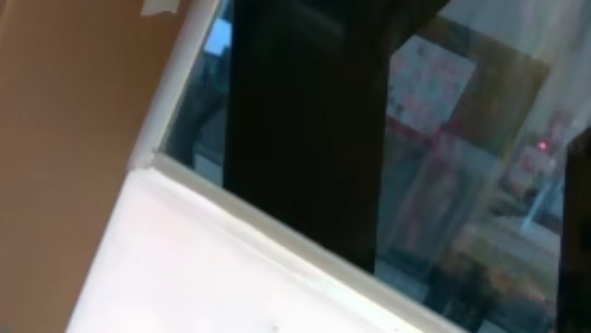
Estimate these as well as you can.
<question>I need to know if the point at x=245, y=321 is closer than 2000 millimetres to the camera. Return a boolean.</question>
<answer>True</answer>
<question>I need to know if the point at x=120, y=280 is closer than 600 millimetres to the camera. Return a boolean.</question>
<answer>False</answer>
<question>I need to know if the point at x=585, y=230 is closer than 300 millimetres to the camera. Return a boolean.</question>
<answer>False</answer>
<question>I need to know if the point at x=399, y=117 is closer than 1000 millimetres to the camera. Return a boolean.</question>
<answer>True</answer>
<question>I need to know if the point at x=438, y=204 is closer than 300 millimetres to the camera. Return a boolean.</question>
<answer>False</answer>
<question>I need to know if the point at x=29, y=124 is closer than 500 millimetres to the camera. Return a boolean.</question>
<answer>False</answer>
